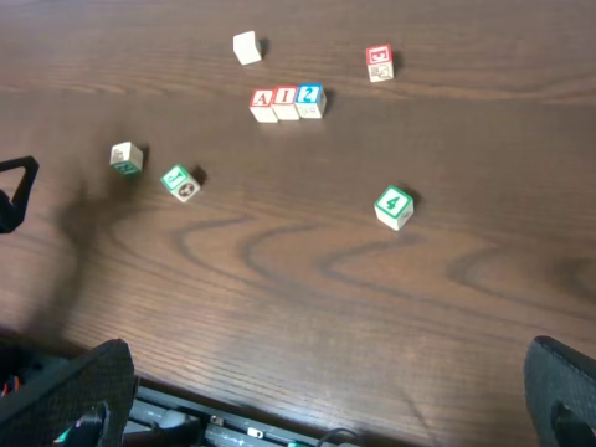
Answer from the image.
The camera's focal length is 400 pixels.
**How far is the block near (394, 206) from the end effector fingertips in inches?**
13.0

